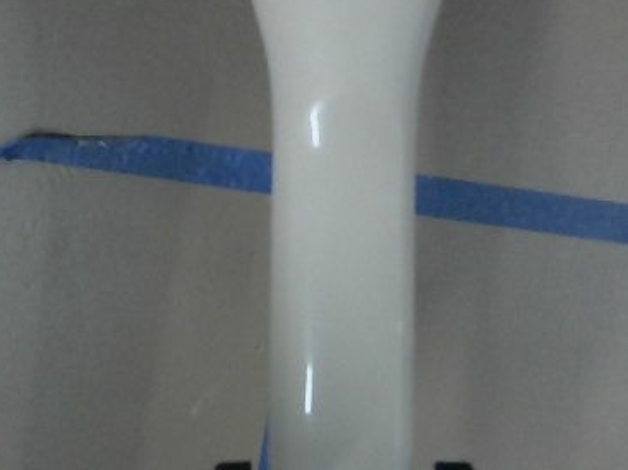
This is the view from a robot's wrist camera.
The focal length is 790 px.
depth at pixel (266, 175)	18 cm
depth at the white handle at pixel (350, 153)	12 cm
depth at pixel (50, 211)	18 cm
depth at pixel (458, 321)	20 cm
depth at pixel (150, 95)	18 cm
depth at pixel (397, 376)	12 cm
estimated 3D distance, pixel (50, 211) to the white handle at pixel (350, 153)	9 cm
